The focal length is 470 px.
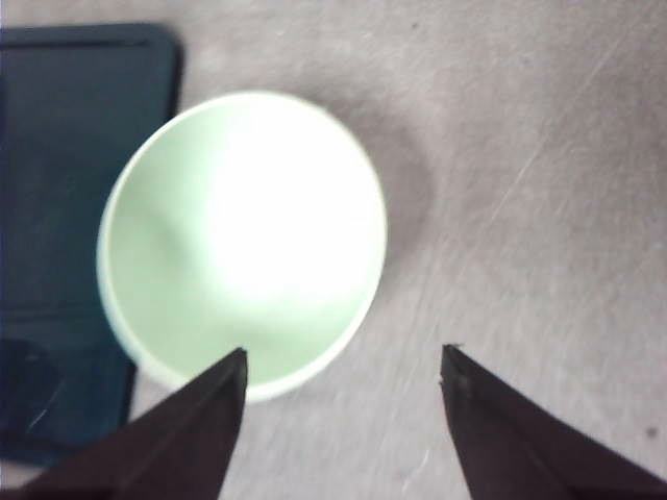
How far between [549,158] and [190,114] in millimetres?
182

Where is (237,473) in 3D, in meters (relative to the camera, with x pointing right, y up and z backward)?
(-0.056, -0.121, -0.254)

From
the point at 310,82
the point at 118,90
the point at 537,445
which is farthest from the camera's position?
the point at 118,90

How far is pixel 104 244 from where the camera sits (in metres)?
0.232

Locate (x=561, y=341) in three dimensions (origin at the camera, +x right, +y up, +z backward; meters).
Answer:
(0.106, -0.045, -0.230)

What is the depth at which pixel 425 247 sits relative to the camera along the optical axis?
249 mm

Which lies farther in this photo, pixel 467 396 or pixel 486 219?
pixel 486 219

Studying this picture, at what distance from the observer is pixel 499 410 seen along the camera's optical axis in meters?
0.089

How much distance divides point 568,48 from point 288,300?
200 millimetres

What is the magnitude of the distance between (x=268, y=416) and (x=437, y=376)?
0.305 ft

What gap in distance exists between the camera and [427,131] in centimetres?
25.6

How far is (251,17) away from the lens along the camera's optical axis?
0.288 m

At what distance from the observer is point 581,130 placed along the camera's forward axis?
0.789 ft

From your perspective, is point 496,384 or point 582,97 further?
point 582,97

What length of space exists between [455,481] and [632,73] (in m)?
0.222

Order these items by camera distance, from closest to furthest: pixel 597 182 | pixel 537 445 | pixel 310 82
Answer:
1. pixel 537 445
2. pixel 597 182
3. pixel 310 82

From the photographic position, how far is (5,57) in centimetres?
31.7

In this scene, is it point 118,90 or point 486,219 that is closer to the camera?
point 486,219

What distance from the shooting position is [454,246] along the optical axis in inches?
9.67

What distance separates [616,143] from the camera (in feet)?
0.776

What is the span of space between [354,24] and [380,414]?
217 mm

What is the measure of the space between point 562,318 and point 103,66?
306mm

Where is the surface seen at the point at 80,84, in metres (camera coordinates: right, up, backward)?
(-0.166, 0.104, -0.301)
